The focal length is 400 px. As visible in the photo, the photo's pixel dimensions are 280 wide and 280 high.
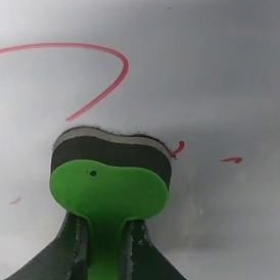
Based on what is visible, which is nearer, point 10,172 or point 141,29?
point 141,29

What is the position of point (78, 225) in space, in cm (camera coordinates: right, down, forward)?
(-1.9, 2.6, 11.9)

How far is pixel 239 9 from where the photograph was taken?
11.2 cm

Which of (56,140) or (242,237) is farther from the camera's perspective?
(242,237)

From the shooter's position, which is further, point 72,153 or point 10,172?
point 10,172

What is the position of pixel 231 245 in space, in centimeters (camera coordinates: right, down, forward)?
(3.8, 4.5, 16.6)

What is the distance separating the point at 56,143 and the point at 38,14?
41 mm

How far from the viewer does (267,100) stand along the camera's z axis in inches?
5.06

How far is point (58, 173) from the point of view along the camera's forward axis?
0.12 m

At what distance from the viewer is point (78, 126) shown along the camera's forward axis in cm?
13.2

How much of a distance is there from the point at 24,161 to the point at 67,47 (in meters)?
0.05

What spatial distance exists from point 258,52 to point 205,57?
0.01 m

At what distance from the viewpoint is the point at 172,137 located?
135mm

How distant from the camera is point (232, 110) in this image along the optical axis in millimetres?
130

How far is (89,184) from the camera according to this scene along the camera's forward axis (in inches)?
4.71

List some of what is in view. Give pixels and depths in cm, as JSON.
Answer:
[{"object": "green eraser", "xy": [108, 188], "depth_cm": 12.1}]

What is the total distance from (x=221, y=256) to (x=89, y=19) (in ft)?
0.37

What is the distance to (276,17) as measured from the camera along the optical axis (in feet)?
0.37
